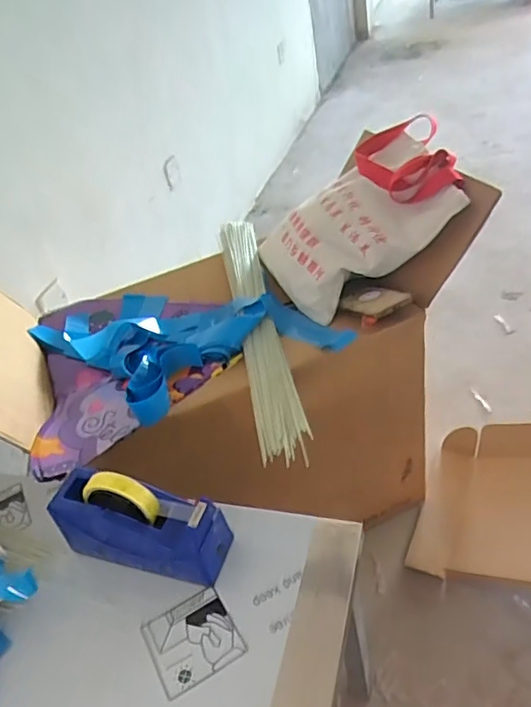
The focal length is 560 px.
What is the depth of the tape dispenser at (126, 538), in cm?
66.1
